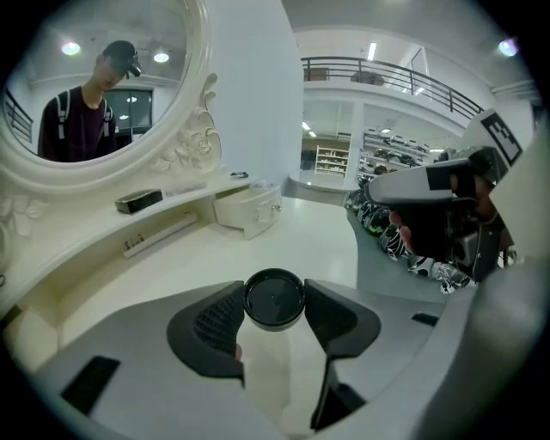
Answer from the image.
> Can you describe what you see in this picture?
A gripper holds a small round black object in front of an ornate cream dressing table, whose mirror reflects a person in a dark cap, with another gripper-like device at the right and a railed balcony in the background.
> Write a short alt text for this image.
A gripper holding a round black object by a cream vanity table with a mirror.
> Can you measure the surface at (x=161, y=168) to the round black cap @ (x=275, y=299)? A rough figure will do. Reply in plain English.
Straight line: 35 cm.
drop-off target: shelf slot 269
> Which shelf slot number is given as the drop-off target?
The drop-off target is shelf slot 269.
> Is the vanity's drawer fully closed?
No, it's pulled open.
